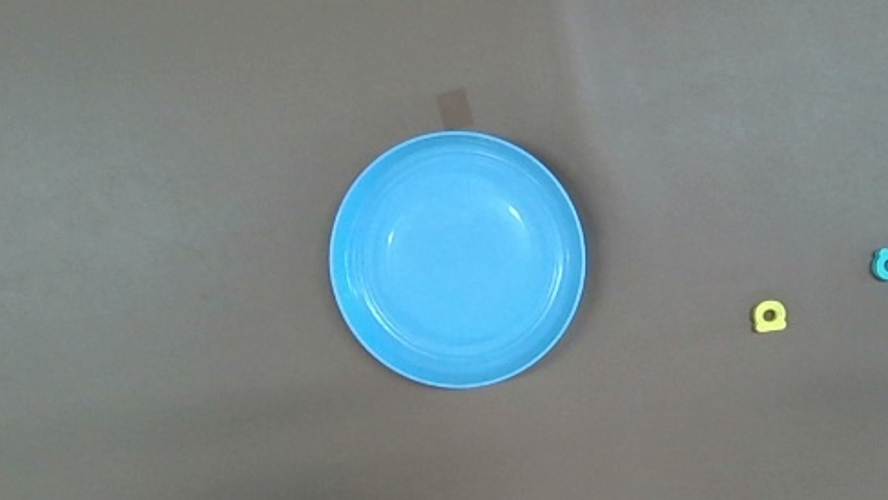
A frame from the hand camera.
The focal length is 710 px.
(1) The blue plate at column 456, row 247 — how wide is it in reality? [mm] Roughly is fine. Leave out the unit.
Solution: 196
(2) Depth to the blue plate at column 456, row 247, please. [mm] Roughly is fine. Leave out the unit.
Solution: 561
